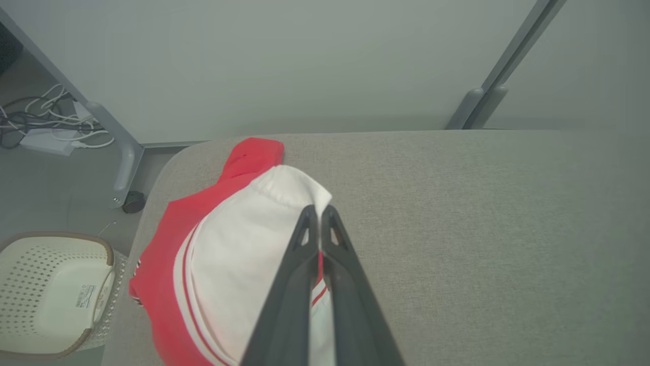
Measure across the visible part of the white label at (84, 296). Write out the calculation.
Physical span ≈ 5.0 cm
Edges: (80, 307), (89, 284)
Span in pixels = √((89 − 80)² + (307 − 284)²) = 25 px
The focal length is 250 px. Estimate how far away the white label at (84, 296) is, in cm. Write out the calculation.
Depth = focal length × physical span / span in pixels = 250 × 5.0 / 25 = 50.0 cm
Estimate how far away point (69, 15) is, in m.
0.408
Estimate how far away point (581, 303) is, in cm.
25.2
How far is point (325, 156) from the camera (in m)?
0.361
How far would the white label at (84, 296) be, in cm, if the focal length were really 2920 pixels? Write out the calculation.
Depth = focal length × physical span / span in pixels = 2920 × 5.0 / 25 = 584.0 cm
